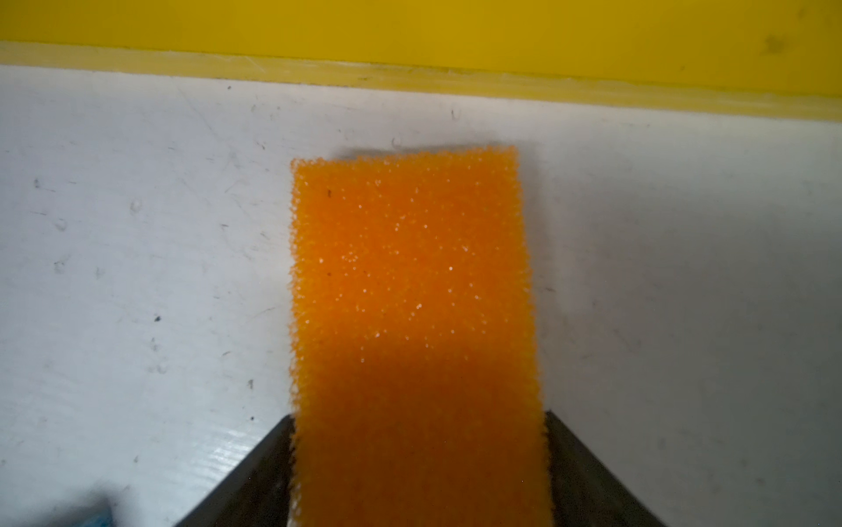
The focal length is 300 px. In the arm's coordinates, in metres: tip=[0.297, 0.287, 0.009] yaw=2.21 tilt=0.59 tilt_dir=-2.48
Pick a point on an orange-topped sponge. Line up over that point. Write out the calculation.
Orange-topped sponge: pixel (410, 273)
Going straight down, the gripper lands at: (417, 424)
Offset right in the picture: about -0.002 m
Offset up in the picture: about 0.045 m
Picture right, in the arm's axes = (cos(yaw), sin(yaw)) = (cos(2.21), sin(2.21)) = (-0.597, 0.803)
Picture up, in the arm's axes = (-sin(yaw), cos(yaw)) = (-0.803, -0.597)
Move = offset right * picture right + offset up * picture up = -0.002 * (-0.597, 0.803) + 0.045 * (-0.803, -0.597) = (-0.035, -0.028) m
Target = tip + move = (0.297, 0.287) + (-0.035, -0.028) = (0.262, 0.259) m
Distance to move = sqrt((-0.035)^2 + (-0.028)^2) = 0.045 m
Lined up before moving (within 0.02 m)? 0.045 >= 0.02, so no
